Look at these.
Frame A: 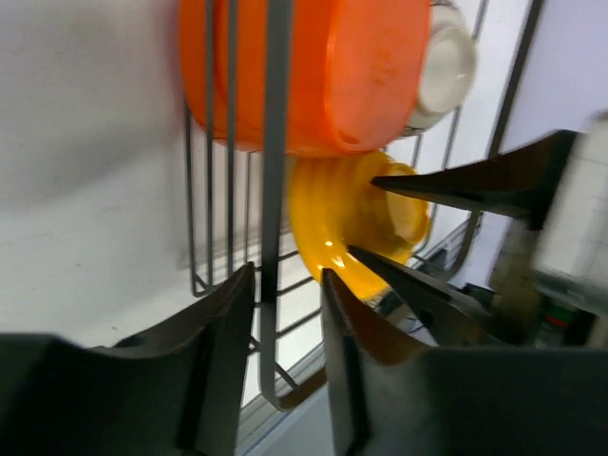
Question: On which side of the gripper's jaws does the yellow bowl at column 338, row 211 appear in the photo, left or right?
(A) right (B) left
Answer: (A)

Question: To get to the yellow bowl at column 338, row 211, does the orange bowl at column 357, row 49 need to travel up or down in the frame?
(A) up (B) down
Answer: (B)

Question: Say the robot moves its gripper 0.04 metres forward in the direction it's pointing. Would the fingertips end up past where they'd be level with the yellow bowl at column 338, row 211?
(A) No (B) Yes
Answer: (A)

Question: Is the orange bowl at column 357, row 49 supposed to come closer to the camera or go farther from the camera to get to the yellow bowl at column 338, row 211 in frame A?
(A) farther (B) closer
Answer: (A)

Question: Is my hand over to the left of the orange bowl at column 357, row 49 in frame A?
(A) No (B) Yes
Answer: (B)

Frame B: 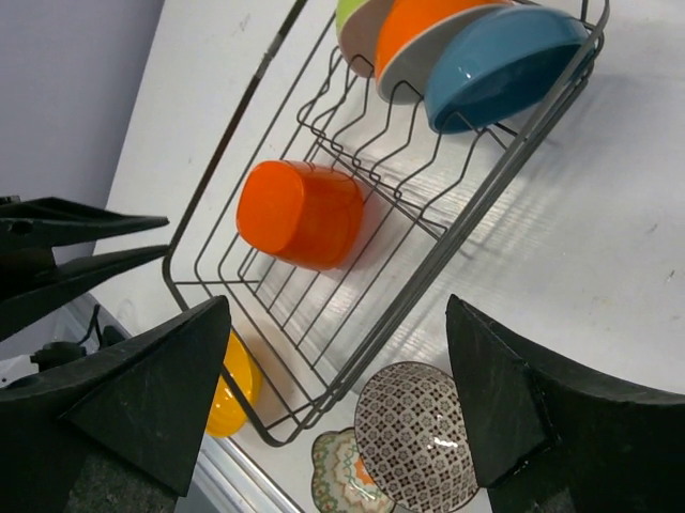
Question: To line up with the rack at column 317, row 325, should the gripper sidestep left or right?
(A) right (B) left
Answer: (B)

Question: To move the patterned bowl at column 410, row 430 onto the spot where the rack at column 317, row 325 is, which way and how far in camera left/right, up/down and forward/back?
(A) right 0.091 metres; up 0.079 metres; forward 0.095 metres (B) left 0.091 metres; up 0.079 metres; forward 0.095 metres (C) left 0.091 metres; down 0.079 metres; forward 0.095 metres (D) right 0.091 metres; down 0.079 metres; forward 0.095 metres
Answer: (B)

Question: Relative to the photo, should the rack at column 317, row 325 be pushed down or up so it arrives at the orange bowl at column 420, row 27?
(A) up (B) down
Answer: (A)

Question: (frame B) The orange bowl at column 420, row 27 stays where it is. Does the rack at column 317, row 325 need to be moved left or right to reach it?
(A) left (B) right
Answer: (B)

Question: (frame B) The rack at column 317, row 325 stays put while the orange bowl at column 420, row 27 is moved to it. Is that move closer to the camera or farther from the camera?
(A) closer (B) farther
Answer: (B)

